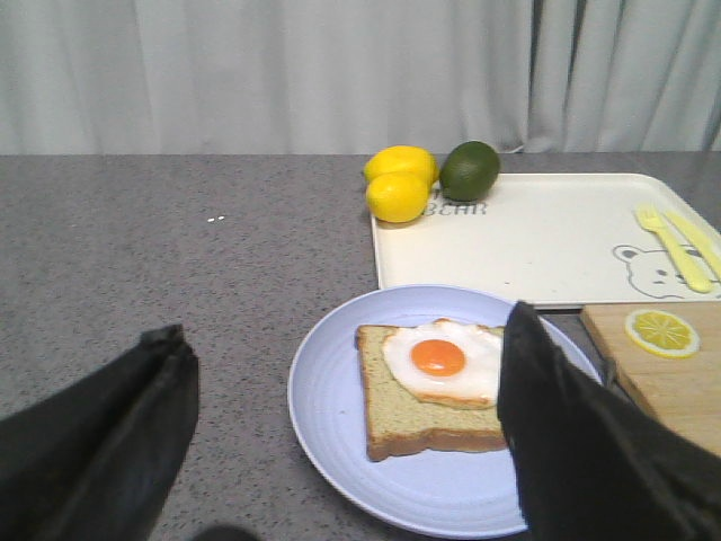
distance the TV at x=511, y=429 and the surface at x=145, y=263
no TV in this image

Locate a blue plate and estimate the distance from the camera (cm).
x=337, y=451, 37.3 cm

